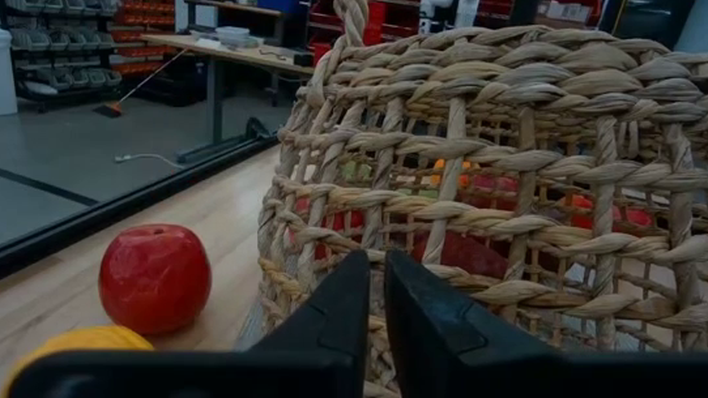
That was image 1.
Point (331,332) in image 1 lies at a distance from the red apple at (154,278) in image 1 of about 25 centimetres.
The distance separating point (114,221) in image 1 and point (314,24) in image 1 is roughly 409 centimetres.
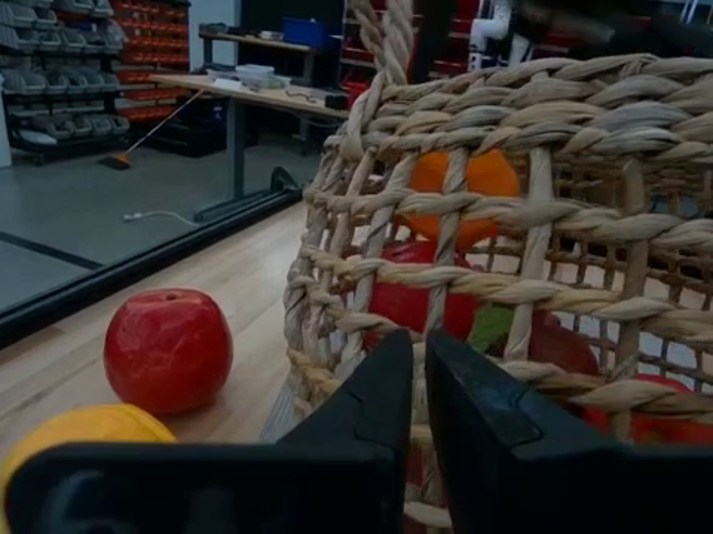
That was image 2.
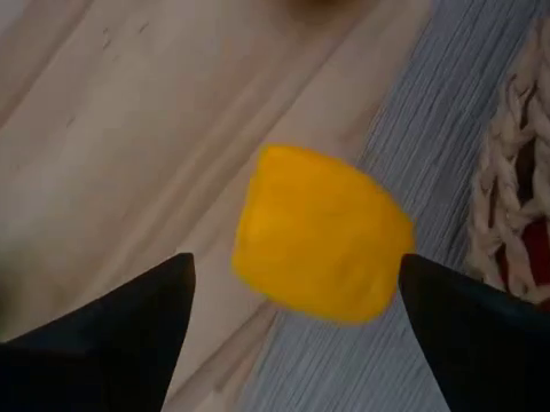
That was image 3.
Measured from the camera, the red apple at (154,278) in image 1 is 28 centimetres away.
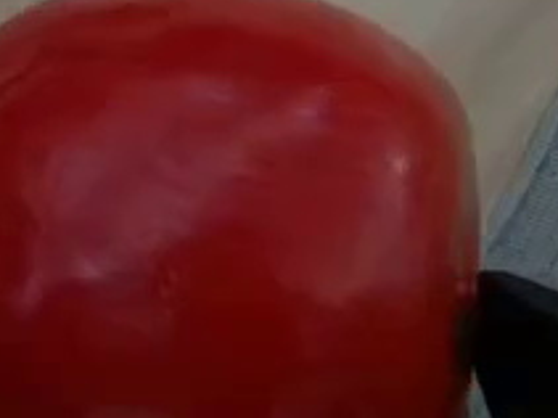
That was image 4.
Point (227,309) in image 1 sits 34 centimetres from the camera.
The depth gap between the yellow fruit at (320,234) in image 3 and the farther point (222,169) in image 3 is 9 centimetres.
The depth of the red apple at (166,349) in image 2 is 31 centimetres.
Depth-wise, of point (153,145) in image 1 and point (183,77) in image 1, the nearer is point (153,145) in image 1.
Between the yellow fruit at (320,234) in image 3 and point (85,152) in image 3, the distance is 16 centimetres.
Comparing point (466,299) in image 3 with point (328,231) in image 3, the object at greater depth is point (328,231) in image 3.
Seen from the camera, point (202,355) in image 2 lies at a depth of 32 centimetres.
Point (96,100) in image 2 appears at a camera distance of 445 centimetres.
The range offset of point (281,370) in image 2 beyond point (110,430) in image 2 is 18 centimetres.
